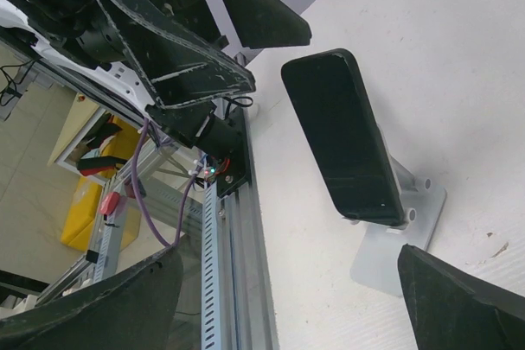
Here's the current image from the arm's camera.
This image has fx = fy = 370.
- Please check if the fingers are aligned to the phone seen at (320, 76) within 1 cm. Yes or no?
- no
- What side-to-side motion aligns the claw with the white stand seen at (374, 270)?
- right by 8 cm
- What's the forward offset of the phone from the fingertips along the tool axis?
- about 16 cm
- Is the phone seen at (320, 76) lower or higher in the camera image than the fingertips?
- higher
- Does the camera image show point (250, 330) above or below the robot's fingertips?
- below
